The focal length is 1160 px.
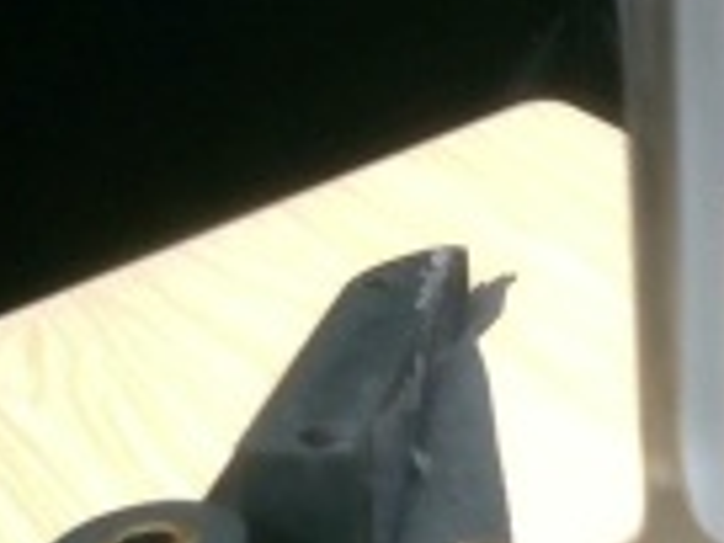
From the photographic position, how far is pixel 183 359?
0.572m

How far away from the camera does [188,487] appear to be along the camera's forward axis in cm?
49.7

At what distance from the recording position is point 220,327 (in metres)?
0.585

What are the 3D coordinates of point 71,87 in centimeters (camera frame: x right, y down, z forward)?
(-19.1, -12.7, 85.9)

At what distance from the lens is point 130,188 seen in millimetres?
913

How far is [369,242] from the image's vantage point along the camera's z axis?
2.068 feet

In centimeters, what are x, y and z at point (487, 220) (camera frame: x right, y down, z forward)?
(6.9, -2.8, 62.8)

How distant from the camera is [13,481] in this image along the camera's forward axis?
52.1 centimetres

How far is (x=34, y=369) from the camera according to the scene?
0.584 m

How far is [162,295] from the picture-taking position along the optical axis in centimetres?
61.7

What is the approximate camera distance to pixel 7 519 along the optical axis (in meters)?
0.504

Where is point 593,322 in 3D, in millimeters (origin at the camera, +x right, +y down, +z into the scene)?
(110, 24, 540)
